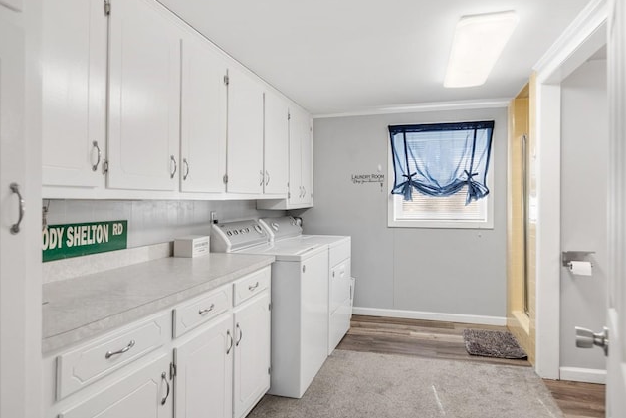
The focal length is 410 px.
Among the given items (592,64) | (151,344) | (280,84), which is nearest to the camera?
(151,344)

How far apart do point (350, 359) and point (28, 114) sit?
118 inches

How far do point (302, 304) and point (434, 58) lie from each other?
1.94 metres

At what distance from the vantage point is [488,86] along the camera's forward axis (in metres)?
3.58

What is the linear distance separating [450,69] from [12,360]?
9.74 ft

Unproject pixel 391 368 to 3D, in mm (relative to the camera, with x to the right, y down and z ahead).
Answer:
(618, 1255, 3208)

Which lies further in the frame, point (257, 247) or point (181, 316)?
point (257, 247)

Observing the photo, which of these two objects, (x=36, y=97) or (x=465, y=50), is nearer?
(x=36, y=97)

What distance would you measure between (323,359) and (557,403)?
5.35 ft

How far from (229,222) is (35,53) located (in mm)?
2297

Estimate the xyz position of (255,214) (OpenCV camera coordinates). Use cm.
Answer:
(-56, 5, 399)

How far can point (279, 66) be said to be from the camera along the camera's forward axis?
3010mm

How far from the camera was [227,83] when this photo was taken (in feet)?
9.01

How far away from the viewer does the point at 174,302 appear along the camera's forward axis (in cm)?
168

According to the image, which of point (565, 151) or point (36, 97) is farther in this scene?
point (565, 151)

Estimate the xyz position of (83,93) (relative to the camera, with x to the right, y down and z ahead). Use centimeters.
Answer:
(-90, -46, 160)

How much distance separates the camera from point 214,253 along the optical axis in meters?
2.90

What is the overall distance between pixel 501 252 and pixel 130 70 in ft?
12.5

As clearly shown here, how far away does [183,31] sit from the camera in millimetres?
2275

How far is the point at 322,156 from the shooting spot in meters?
4.74

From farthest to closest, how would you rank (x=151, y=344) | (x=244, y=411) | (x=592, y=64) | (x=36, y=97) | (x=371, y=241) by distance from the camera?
(x=371, y=241)
(x=592, y=64)
(x=244, y=411)
(x=151, y=344)
(x=36, y=97)

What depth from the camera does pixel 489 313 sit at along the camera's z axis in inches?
168

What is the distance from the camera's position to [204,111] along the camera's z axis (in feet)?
8.11
